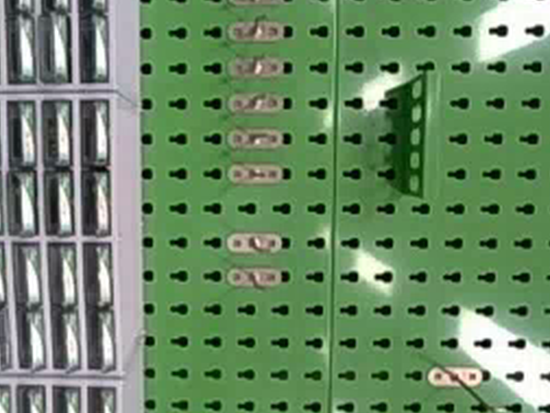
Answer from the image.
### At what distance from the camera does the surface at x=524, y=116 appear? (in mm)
That's 712 mm.

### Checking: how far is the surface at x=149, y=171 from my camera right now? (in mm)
Looks like 677 mm.

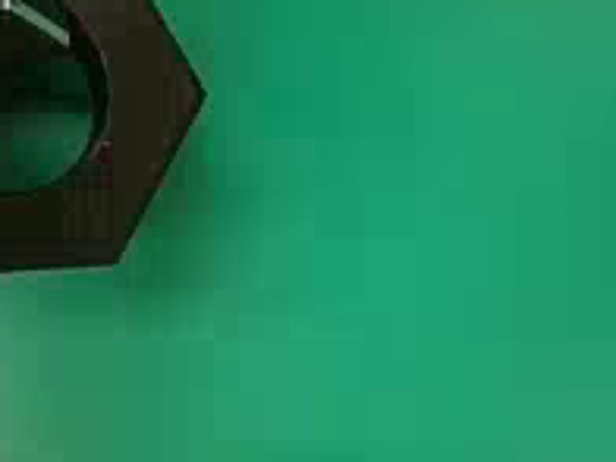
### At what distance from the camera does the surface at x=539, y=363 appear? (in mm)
That's 325 mm.

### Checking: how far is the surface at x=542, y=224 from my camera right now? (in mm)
Looks like 321 mm.

